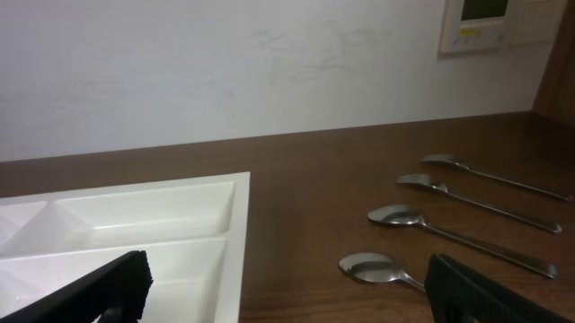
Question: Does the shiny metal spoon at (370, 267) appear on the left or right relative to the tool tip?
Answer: Going by the photo, right.

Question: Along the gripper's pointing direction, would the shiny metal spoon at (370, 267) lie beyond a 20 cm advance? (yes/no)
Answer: No

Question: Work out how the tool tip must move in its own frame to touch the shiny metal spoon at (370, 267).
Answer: Move 8.9 cm right, 15.9 cm down and 16.1 cm forward.

